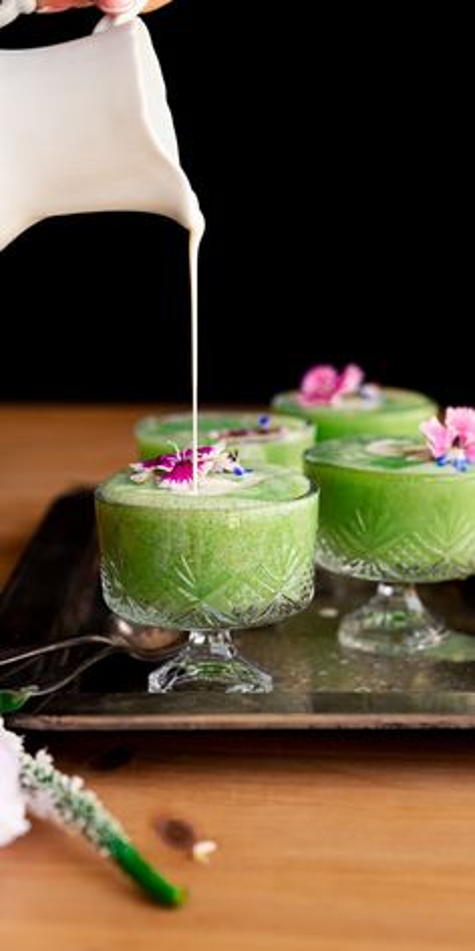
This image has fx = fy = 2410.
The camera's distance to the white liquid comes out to 1032 mm.
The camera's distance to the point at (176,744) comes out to 984 mm.
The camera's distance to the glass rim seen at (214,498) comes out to 1027 mm.
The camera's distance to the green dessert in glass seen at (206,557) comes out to 1018 mm.
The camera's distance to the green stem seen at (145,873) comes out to 854 mm.
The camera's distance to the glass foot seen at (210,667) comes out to 1051 mm.
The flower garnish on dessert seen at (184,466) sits 1046 mm from the camera.
